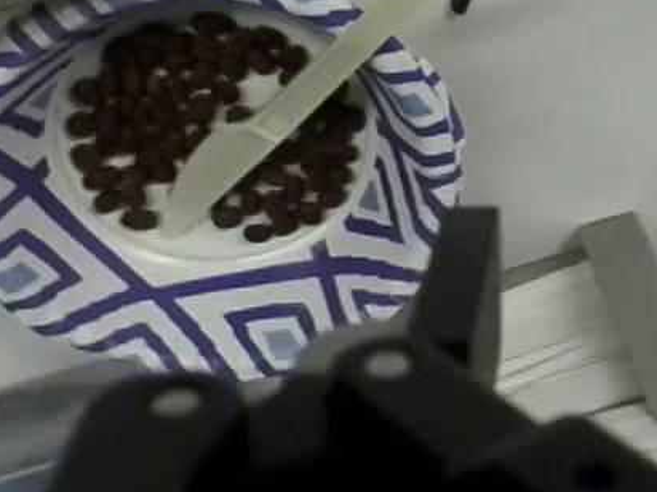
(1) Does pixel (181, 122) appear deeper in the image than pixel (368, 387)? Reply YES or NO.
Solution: YES.
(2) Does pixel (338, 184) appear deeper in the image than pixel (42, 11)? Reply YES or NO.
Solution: YES.
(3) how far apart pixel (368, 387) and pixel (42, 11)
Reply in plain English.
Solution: Around 24.8 cm, point to point.
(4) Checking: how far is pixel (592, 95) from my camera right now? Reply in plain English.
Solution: 41.1 cm from the camera.
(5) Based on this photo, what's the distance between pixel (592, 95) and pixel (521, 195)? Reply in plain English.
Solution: That's roughly 4.8 cm.
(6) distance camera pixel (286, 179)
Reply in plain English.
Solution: Roughly 40.9 cm from the viewpoint.
